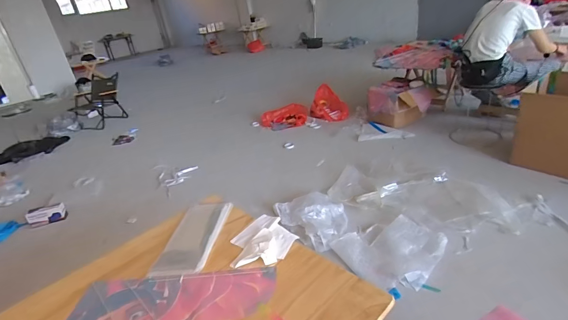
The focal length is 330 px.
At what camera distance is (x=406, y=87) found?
249.3 centimetres

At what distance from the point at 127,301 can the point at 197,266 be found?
18.7 cm

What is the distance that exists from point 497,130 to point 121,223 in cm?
237.2

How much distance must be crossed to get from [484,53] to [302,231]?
1.33 m

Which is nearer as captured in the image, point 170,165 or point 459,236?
point 459,236

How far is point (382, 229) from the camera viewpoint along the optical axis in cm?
164.0

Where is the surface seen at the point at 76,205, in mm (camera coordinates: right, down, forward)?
(-1431, 315, 2272)

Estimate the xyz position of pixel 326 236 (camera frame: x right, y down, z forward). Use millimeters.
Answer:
(208, 373, 1603)

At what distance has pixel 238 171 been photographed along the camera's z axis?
8.043 feet

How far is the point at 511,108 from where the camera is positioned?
6.280 feet

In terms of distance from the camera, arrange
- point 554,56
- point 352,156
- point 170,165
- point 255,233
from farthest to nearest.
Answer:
point 170,165
point 352,156
point 554,56
point 255,233

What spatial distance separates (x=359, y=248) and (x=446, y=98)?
4.722 feet

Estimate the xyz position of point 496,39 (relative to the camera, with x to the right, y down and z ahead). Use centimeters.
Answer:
(105.5, -59.8, 163.6)

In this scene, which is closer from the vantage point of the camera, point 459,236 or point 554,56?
point 459,236

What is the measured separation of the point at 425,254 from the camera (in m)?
1.44

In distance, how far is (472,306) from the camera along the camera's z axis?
1290 mm

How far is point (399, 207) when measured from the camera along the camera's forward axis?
5.925 feet

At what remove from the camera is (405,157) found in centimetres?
191.7

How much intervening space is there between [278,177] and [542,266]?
1471mm

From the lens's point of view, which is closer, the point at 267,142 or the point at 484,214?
the point at 484,214

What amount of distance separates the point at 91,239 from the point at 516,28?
8.482 ft

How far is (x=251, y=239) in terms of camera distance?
99.6 centimetres

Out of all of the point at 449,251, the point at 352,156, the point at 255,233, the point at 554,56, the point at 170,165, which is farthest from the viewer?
the point at 170,165
